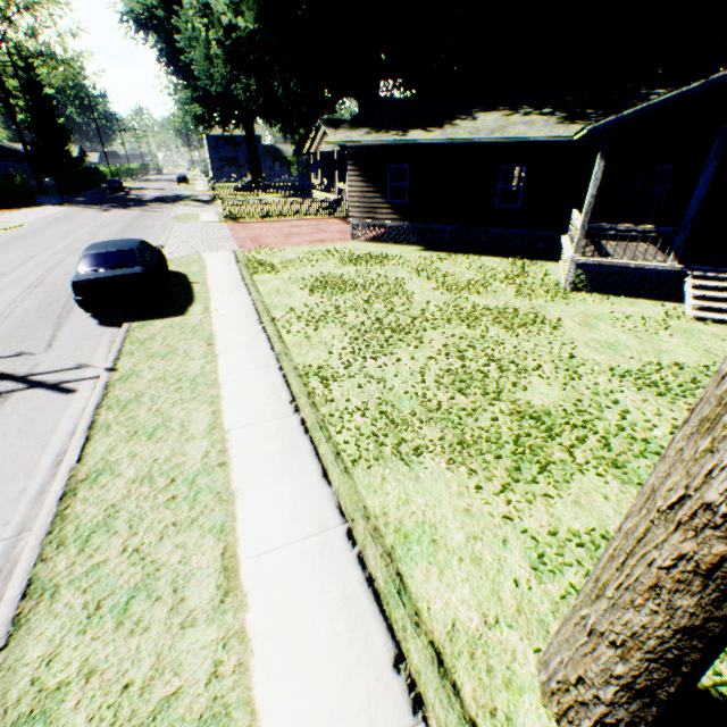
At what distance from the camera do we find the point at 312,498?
175 inches

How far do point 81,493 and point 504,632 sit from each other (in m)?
4.99

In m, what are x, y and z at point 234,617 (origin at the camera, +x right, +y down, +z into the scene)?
(-1.16, 2.29, 3.28)

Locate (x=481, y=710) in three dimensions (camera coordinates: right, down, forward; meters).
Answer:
(0.90, 2.67, 2.80)

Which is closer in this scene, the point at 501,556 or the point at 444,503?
the point at 501,556

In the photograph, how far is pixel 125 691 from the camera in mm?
2818

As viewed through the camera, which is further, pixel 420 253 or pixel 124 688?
pixel 420 253

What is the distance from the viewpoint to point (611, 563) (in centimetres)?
215

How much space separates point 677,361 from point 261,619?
29.6 ft

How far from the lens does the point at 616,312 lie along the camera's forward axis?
1016cm

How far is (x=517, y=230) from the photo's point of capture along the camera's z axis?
1592 cm

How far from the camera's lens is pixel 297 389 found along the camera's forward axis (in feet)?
21.5

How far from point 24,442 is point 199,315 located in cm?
496

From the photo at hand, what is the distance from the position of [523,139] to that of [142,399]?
15.1 m

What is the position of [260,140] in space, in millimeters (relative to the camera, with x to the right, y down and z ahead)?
(-19885, -43176, 70312)

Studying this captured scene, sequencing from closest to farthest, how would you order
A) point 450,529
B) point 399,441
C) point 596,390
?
point 450,529
point 399,441
point 596,390

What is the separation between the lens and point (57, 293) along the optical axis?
11656 mm

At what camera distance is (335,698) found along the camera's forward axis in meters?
2.79

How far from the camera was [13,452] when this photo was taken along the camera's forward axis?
17.4 feet

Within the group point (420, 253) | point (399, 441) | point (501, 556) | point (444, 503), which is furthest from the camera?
point (420, 253)

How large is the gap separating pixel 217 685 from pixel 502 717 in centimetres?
221

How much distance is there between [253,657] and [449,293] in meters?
10.4

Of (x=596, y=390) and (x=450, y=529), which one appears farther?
(x=596, y=390)
